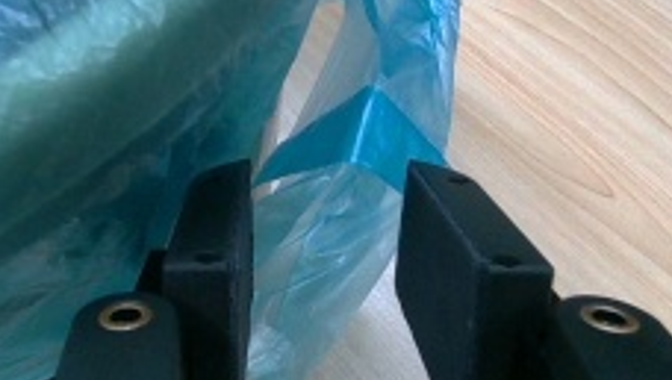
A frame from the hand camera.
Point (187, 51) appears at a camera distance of 7.3 centimetres.
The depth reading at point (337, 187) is 13.3 centimetres.
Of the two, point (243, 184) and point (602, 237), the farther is point (602, 237).
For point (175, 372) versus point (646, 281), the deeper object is point (646, 281).
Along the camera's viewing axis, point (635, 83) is 31.6 centimetres out.
